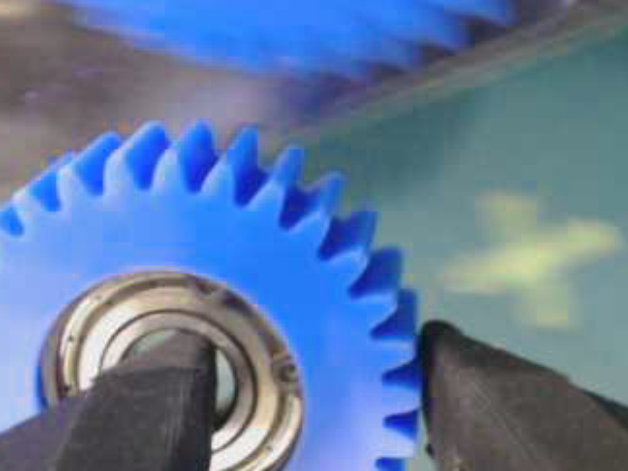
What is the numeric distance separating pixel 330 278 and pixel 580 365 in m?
0.090

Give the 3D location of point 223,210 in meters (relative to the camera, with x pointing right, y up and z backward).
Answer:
(-0.012, 0.003, -0.162)

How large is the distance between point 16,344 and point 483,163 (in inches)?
3.86

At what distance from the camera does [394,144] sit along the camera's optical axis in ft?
0.758

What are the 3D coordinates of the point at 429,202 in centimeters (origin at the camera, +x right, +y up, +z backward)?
(2.1, 0.6, -23.3)

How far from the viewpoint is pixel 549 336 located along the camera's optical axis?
0.235 meters

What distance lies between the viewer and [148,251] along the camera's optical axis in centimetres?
16.3

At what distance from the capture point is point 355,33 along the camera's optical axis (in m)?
0.163

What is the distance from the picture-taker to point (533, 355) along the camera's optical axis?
23.6 cm

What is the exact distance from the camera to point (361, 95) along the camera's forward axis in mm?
204

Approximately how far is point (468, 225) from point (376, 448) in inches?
3.00

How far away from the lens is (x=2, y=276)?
166 millimetres

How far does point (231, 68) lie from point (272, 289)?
0.054m

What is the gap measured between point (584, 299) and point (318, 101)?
0.065m

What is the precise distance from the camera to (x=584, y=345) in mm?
235

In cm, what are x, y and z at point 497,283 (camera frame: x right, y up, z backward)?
(3.4, -0.9, -23.4)

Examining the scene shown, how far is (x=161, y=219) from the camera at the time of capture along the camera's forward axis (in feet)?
0.534

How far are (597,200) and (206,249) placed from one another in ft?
0.303
